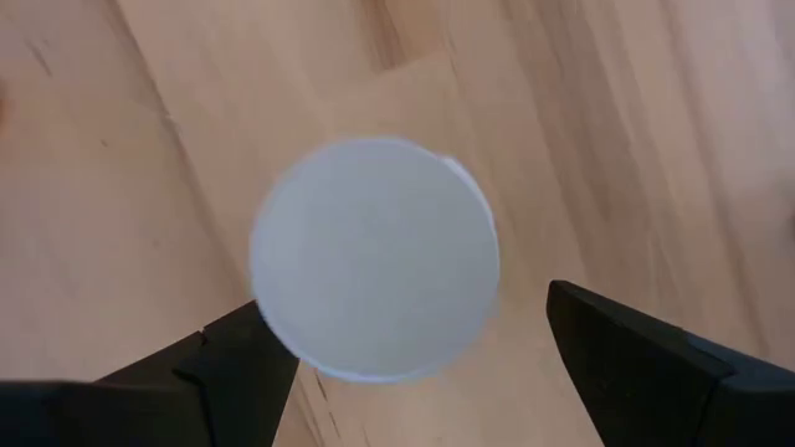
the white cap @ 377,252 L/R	Left
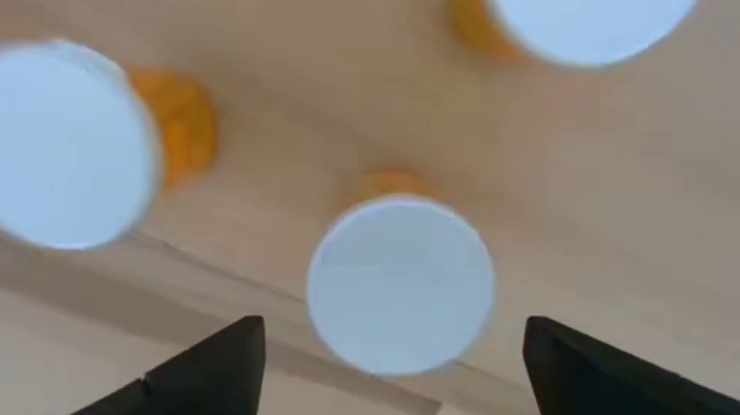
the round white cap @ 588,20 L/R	Right
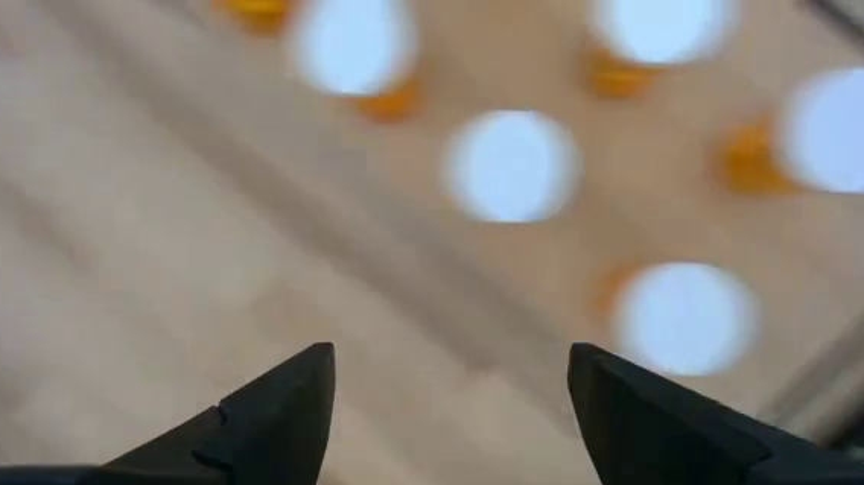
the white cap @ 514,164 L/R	Right
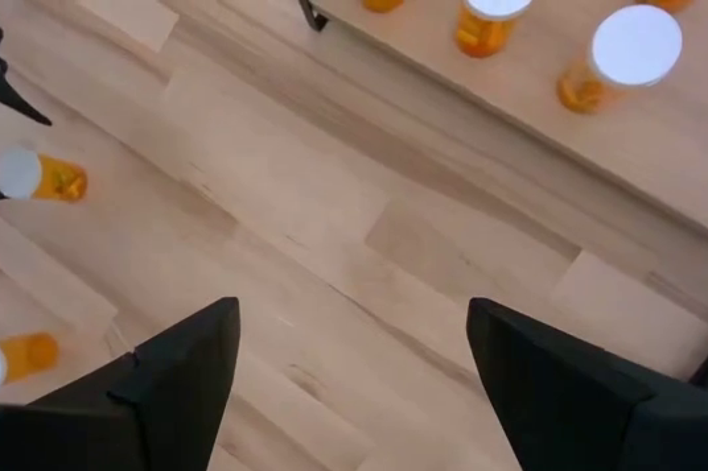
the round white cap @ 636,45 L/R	Right
